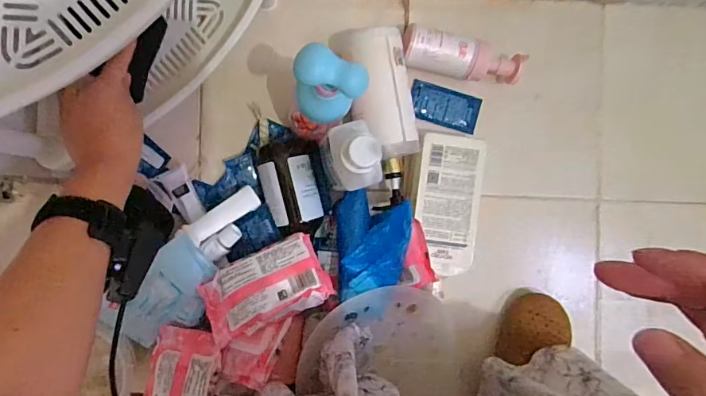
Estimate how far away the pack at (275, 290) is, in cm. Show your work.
Edge pixels: (206, 316), (319, 262)
Real size ≈ 15.6 cm
Size in the image = √((319 − 206)² + (316 − 262)²) = 125 px
Focal length ≈ 450 px
Distance = focal length × real size ÷ size in the image = 450 × 15.6 ÷ 125 = 56.2 cm
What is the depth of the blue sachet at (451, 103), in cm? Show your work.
Edge pixels: (411, 92), (479, 113)
Real size ≈ 10.5 cm
Size in the image = √((479 − 411)² + (113 − 92)²) = 71 px
Distance = focal length × real size ÷ size in the image = 450 × 10.5 ÷ 71 = 66.5 cm
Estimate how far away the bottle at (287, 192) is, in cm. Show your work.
Edge pixels: (289, 138), (299, 231)
Real size ≈ 12.8 cm
Size in the image = √((299 − 289)² + (231 − 138)²) = 94 px
Distance = focal length × real size ÷ size in the image = 450 × 12.8 ÷ 94 = 61.3 cm
